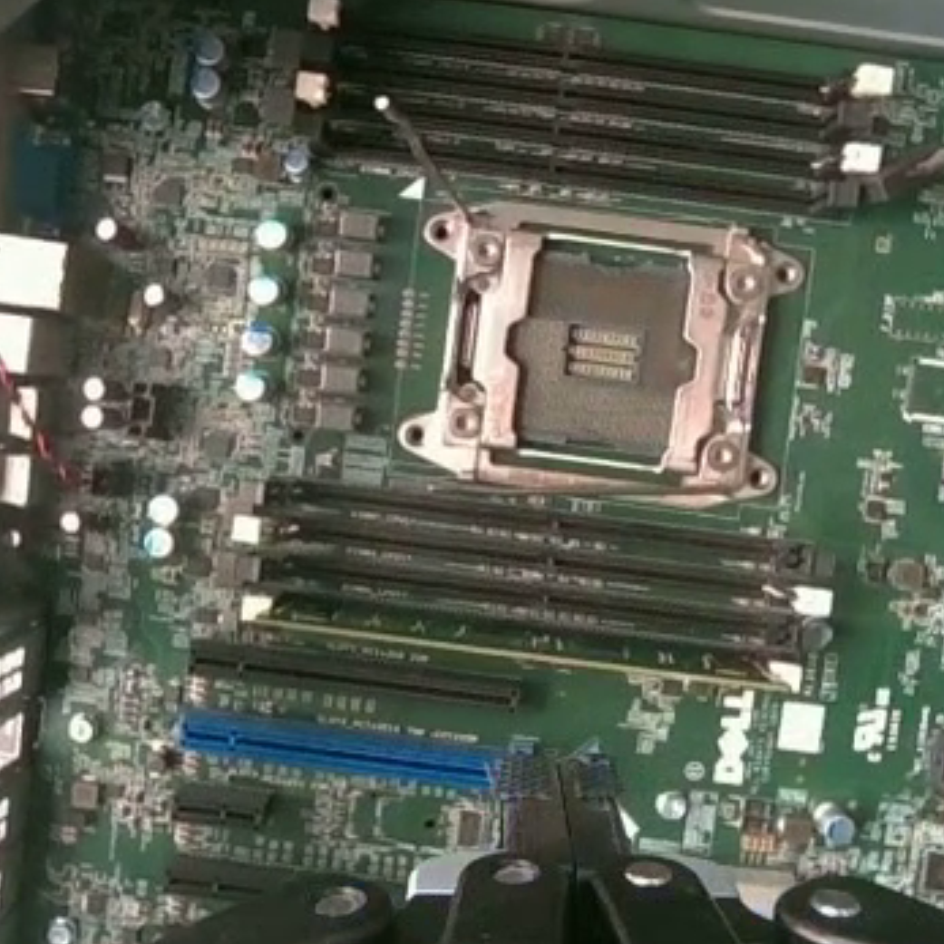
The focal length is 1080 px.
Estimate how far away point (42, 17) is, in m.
0.279
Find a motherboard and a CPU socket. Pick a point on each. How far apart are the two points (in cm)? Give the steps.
Motherboard: pixel (540, 409), depth ≈ 29.4 cm
CPU socket: pixel (605, 330), depth ≈ 29.3 cm
Difference in the image plane ≈ 2.8 cm
Depth difference = 29.4 - 29.3 = 0.1 cm
Distance = √(difference in the image plane² + depth difference²) = √(2.8² + 0.1²) = 2.8 cm
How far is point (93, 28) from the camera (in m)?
0.296
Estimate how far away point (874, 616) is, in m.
0.297
